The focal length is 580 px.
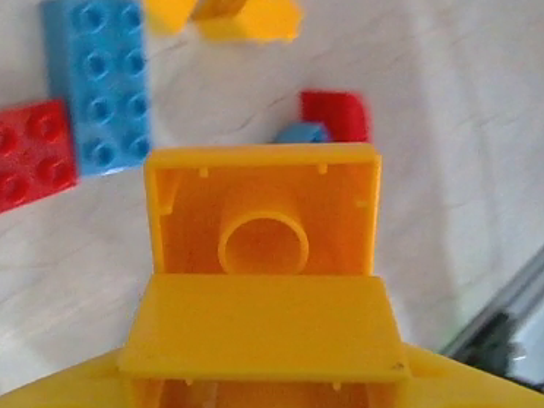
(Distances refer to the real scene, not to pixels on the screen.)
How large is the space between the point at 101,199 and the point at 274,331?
0.177 meters

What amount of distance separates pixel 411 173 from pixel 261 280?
13.50 inches

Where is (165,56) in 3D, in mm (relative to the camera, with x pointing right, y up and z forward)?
(-46, 64, 243)

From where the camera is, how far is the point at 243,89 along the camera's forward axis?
0.916 feet

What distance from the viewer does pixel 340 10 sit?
0.322m

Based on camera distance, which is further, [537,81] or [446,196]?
[537,81]

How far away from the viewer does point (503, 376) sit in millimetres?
569

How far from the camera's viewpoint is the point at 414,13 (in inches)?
14.90

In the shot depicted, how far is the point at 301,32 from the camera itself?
0.992 feet

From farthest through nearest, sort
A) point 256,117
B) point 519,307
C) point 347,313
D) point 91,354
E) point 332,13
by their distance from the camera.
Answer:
point 519,307, point 332,13, point 256,117, point 91,354, point 347,313

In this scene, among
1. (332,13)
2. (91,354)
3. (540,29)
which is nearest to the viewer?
(91,354)

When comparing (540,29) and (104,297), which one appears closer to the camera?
(104,297)

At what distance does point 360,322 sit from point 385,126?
12.35 inches

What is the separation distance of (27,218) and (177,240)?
0.144 m

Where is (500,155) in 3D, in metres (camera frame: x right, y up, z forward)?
(0.206, 0.044, 0.517)

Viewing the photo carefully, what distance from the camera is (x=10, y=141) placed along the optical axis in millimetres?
182

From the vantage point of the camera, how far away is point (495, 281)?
1.803 ft

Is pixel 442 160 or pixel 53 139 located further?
pixel 442 160

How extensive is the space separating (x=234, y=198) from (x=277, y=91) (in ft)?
0.723

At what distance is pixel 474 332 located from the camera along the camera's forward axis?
0.529 metres

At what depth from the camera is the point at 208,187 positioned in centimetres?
8.4

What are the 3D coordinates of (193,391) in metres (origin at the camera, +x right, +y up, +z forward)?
(-0.011, -0.026, 0.083)

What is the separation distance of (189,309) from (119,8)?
0.158m
